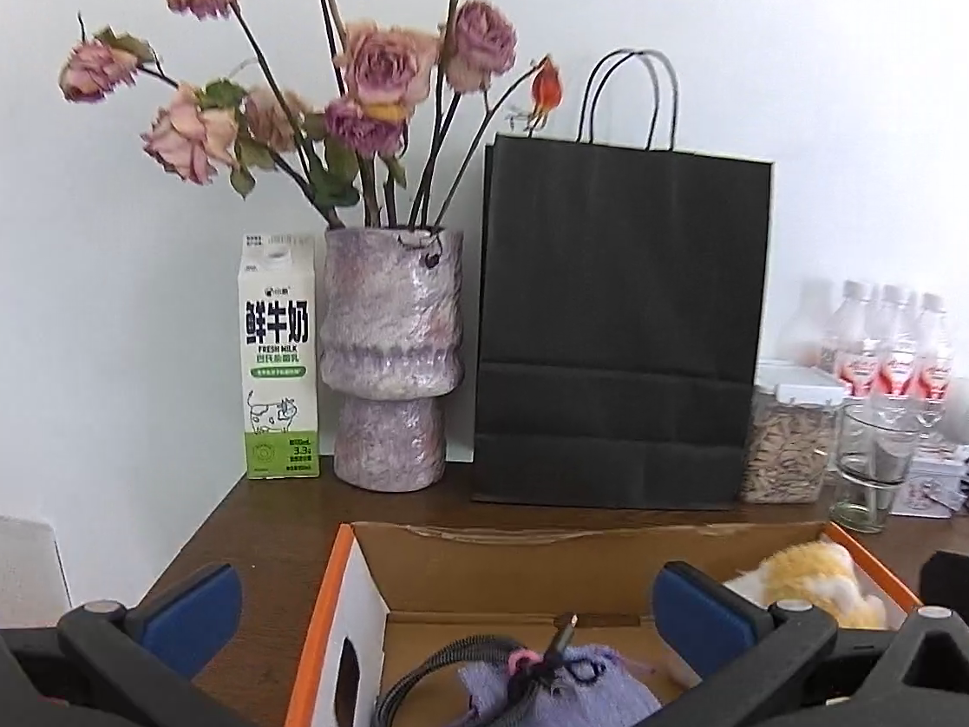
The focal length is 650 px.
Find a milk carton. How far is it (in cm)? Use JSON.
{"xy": [277, 367], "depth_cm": 59.0}
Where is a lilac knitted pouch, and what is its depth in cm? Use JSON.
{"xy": [556, 705], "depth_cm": 28.3}
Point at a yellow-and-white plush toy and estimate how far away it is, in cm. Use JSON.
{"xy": [815, 583], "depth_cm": 28.1}
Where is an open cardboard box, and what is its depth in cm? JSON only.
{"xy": [539, 538], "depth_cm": 39.0}
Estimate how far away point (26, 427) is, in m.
0.73
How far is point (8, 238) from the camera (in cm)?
66.1
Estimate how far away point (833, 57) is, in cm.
54.9
